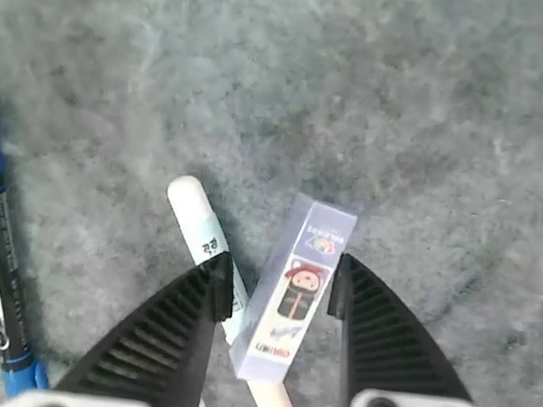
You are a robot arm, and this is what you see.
Q: Please report the distance between the lens and the small boxed eraser at (x=293, y=303). Round it. Spell it out.
A: Thirteen centimetres
Q: Tell me the distance between the white pen at (x=201, y=235) and the small boxed eraser at (x=293, y=303). Round it. Spell it out.
A: Four centimetres
Q: Is it the spot at (x=228, y=289) or the white pen at (x=201, y=235) that's closer to the camera?
A: The spot at (x=228, y=289)
Q: Give me the direct distance from the spot at (x=228, y=289) to the spot at (x=263, y=281). Round it. Spell it out.
A: Three centimetres
Q: The spot at (x=424, y=317) is how far from the spot at (x=366, y=262)? Round it. Spell it out.
A: Three centimetres
